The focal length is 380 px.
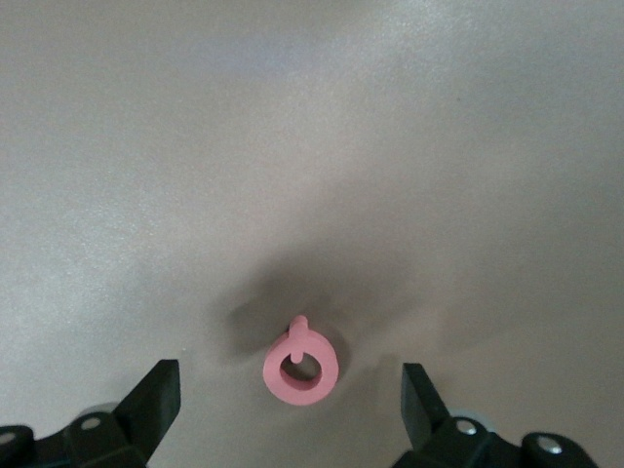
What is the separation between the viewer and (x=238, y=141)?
0.505 ft

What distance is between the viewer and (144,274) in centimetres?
16.4

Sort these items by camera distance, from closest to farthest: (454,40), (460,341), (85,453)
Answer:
1. (85,453)
2. (454,40)
3. (460,341)

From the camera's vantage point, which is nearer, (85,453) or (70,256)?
(85,453)

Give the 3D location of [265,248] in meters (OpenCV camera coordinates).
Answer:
(-0.021, 0.004, 0.162)

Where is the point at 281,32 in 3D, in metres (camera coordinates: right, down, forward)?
(-0.013, -0.080, 0.147)

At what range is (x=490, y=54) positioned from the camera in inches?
5.85

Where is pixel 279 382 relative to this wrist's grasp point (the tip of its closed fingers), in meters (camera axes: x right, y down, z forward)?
(-0.005, 0.001, 0.000)

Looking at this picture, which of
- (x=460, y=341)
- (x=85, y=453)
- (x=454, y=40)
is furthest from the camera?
(x=460, y=341)

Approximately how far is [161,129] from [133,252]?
0.175ft

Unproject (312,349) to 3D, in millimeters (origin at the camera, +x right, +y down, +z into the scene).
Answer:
(-1, 48, 161)

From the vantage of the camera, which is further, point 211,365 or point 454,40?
point 211,365

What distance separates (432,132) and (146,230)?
0.126 m

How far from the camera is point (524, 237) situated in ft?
0.529

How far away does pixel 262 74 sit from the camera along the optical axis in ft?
0.491

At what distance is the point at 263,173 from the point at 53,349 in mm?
125

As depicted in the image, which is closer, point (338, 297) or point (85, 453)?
point (85, 453)

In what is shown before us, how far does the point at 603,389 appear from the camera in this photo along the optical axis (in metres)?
0.173

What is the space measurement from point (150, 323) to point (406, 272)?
0.115 meters

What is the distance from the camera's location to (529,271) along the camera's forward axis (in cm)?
16.4

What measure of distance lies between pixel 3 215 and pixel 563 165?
0.775 feet

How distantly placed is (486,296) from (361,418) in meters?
0.080

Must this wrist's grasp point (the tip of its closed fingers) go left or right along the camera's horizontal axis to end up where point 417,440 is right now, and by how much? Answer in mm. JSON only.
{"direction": "right", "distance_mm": 44}

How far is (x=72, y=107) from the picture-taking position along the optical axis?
151mm

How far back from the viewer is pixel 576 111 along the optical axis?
152 mm

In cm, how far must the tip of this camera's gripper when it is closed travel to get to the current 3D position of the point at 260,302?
3.7

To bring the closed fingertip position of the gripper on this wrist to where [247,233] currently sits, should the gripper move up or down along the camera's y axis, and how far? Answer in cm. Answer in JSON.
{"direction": "up", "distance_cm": 6.4}
